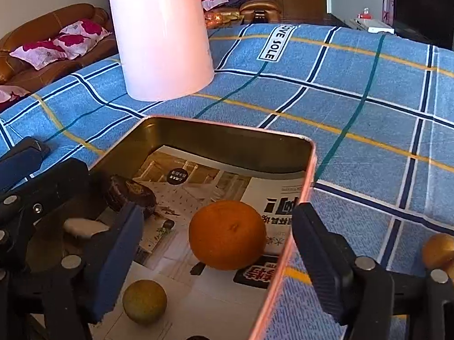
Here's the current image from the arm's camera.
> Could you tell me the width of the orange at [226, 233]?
4 centimetres
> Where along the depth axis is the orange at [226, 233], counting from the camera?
14 centimetres
